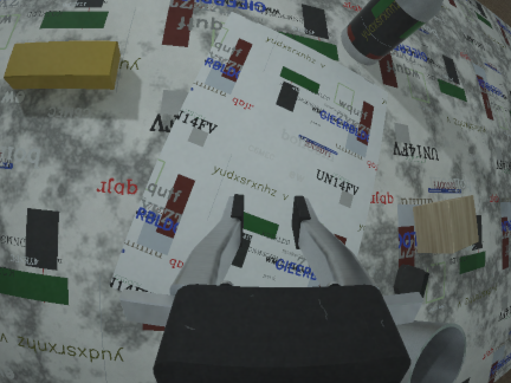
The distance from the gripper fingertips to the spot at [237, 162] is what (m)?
approx 0.099 m
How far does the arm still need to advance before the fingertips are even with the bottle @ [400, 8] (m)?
Roughly 0.127 m ahead of the tips.
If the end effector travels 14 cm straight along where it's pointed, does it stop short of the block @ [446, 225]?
nope
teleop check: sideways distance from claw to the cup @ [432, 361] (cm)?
Something like 16.4 cm to the right.
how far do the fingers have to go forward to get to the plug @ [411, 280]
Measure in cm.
Approx. 6.8 cm.
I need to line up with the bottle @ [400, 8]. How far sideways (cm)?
From here, 13.4 cm to the right.
